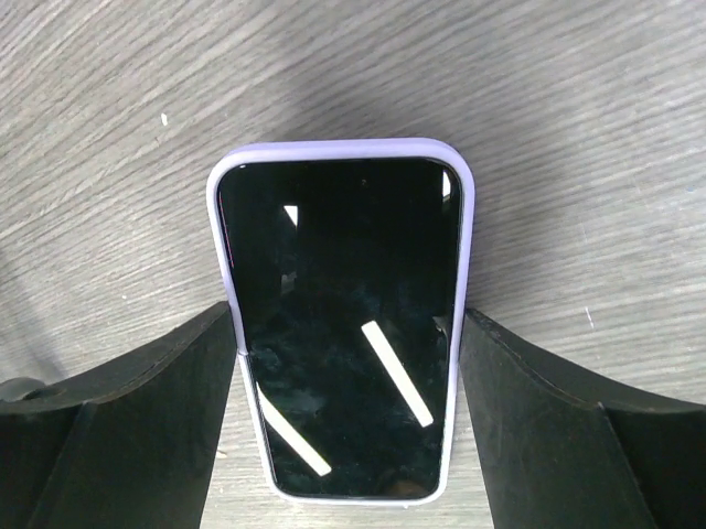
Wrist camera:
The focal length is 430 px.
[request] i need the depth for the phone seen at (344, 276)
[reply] In this image, the depth of the phone seen at (344, 276) is roughly 5.0 in.
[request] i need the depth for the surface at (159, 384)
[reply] In this image, the depth of the surface at (159, 384) is roughly 3.5 in.
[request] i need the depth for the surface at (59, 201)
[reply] In this image, the depth of the surface at (59, 201) is roughly 7.4 in.
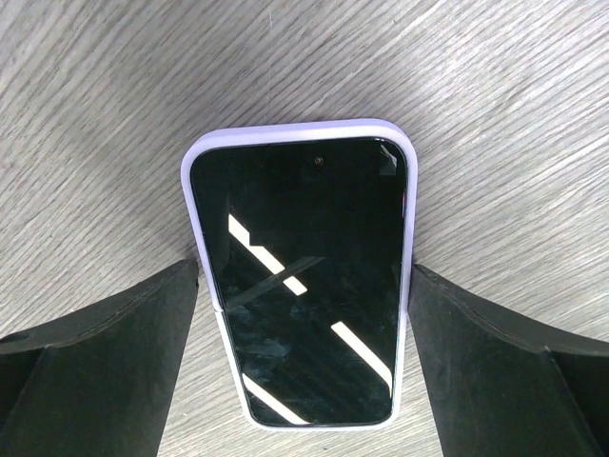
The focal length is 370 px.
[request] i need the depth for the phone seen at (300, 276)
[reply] In this image, the depth of the phone seen at (300, 276) is roughly 5.5 in.
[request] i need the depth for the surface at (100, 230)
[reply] In this image, the depth of the surface at (100, 230) is roughly 5.6 in.
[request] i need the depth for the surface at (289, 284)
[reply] In this image, the depth of the surface at (289, 284) is roughly 5.6 in.
